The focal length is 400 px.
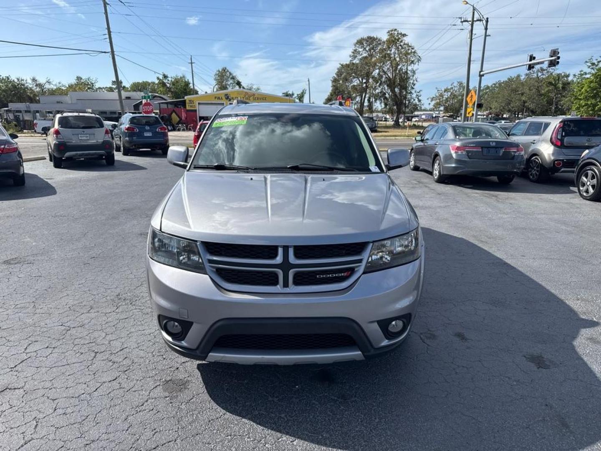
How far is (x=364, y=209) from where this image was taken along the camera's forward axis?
8.71ft

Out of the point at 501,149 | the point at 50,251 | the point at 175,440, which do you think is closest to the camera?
the point at 175,440

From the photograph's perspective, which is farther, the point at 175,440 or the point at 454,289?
the point at 454,289

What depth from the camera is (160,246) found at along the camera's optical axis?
2527 millimetres

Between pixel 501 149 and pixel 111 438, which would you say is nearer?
pixel 111 438

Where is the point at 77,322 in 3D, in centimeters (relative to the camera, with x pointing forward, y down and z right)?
(345, 84, -192)

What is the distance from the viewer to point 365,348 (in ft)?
7.66

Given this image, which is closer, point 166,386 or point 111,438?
point 111,438

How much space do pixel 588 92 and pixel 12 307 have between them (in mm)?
39754

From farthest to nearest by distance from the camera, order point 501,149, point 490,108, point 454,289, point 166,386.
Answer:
point 490,108 > point 501,149 > point 454,289 > point 166,386

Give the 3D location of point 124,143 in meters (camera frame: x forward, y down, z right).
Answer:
(17.12, -3.52, -7.55)

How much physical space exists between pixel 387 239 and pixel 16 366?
2744 millimetres

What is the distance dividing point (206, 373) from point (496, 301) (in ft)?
9.28

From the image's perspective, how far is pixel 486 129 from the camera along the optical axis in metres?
10.2

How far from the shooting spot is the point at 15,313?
11.8ft

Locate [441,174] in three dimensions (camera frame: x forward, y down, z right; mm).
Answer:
(10258, -1314, 3631)

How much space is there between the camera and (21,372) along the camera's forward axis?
2773 millimetres

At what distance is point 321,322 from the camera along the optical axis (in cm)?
221

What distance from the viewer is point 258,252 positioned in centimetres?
229

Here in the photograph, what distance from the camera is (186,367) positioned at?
286 centimetres

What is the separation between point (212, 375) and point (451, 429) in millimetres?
1562

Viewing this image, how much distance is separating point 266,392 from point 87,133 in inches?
516

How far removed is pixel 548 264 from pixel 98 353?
16.3ft
